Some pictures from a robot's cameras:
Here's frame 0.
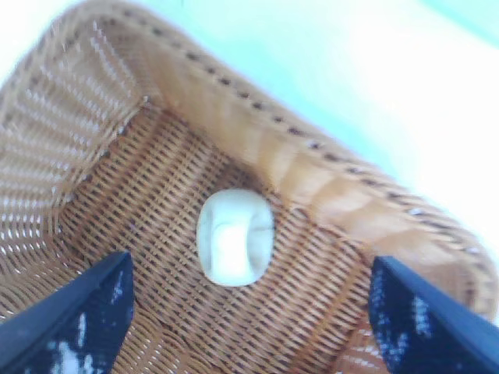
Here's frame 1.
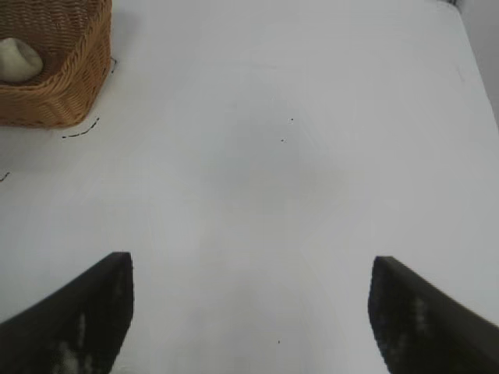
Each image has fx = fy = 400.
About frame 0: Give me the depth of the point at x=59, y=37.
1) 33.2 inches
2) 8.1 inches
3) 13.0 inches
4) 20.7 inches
2)
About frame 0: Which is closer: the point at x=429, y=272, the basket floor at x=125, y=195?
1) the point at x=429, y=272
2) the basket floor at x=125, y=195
1)
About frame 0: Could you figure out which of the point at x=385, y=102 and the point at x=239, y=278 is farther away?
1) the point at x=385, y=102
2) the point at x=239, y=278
1)
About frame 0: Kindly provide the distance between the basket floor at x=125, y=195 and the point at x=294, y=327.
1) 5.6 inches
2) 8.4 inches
1)
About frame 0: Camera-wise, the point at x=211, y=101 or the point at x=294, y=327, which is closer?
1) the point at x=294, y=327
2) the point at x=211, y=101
2)
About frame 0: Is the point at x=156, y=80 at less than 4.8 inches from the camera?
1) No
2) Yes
1)
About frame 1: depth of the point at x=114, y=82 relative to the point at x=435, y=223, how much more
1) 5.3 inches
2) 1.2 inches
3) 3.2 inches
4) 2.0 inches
1)
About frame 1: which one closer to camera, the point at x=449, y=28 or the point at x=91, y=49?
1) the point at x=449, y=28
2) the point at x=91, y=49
2)
